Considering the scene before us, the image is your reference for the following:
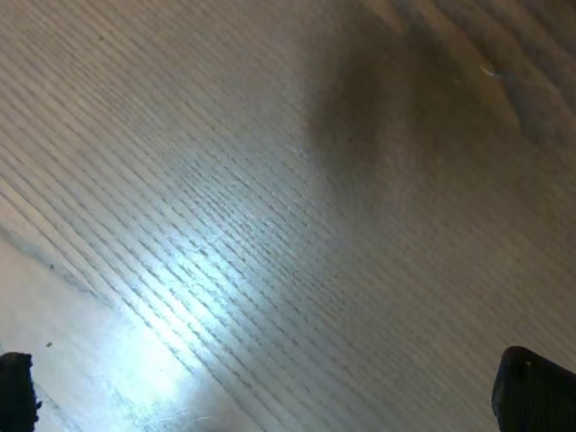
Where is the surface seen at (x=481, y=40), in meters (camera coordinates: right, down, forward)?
(0.077, -0.070, 0.196)

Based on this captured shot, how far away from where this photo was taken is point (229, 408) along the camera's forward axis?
235 mm

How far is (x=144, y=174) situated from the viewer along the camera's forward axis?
0.718ft

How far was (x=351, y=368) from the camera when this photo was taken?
0.23 metres

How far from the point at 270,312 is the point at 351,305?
0.04 meters

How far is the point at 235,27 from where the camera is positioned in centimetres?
20.4

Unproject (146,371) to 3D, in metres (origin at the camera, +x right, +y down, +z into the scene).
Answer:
(-0.071, 0.077, 0.236)

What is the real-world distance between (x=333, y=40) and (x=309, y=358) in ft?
0.47

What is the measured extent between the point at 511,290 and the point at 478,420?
0.204ft

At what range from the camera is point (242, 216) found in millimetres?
218

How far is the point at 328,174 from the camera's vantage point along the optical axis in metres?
0.21

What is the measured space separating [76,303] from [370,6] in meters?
0.19

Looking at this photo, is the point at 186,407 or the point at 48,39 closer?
the point at 48,39

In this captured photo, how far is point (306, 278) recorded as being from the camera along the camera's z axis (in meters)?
0.22

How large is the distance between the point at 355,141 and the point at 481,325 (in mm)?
97

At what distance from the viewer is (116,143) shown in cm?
21.8

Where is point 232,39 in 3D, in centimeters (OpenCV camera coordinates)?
(-2.4, -7.6, 20.5)

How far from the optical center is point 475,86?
199 mm

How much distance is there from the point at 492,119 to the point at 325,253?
0.289ft

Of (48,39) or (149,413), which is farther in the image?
(149,413)
